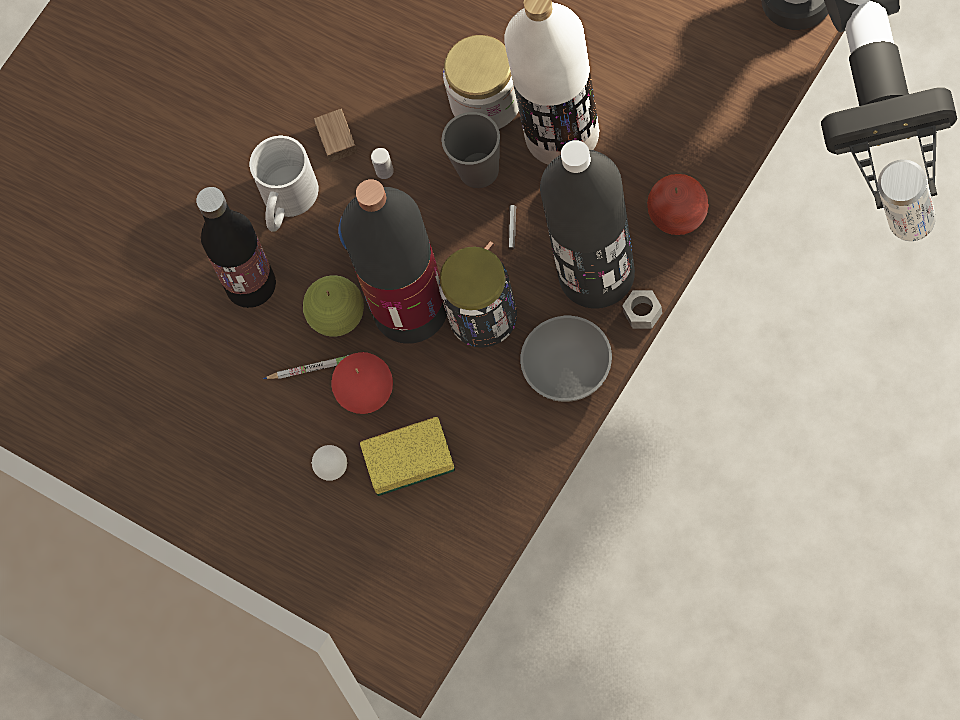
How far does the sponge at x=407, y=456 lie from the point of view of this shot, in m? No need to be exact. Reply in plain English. The sponge at x=407, y=456 lies at roughly 3.0 metres from the camera.
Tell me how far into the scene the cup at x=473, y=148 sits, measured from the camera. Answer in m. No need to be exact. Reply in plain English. The estimated depth of the cup at x=473, y=148 from the camera is 3.2 metres.
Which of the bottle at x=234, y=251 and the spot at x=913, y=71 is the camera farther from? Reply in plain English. Of the bottle at x=234, y=251 and the spot at x=913, y=71, the camera is farther from the spot at x=913, y=71.
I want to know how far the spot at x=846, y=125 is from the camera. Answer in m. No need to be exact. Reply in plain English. Relative to the camera, the spot at x=846, y=125 sits at a depth of 3.0 metres.
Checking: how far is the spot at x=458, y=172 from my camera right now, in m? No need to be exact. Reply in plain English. The z-distance from the camera to the spot at x=458, y=172 is 3.1 metres.
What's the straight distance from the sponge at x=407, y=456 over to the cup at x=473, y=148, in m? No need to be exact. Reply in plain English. The direct distance between the sponge at x=407, y=456 and the cup at x=473, y=148 works out to 0.4 metres.
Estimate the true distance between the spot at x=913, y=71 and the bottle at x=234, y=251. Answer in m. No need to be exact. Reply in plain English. The bottle at x=234, y=251 lies at a distance from the spot at x=913, y=71 of about 1.5 metres.
